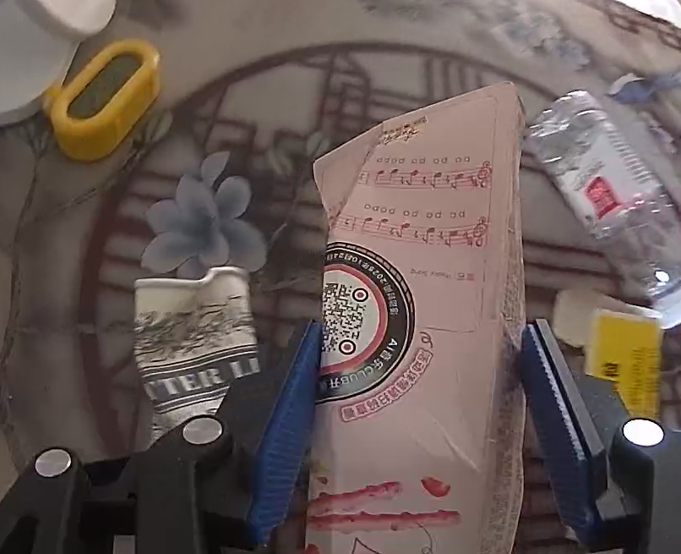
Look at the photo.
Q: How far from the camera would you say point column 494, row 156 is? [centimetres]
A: Point column 494, row 156 has a depth from the camera of 13 centimetres.
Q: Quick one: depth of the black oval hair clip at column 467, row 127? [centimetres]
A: I don't see any black oval hair clip in this image.
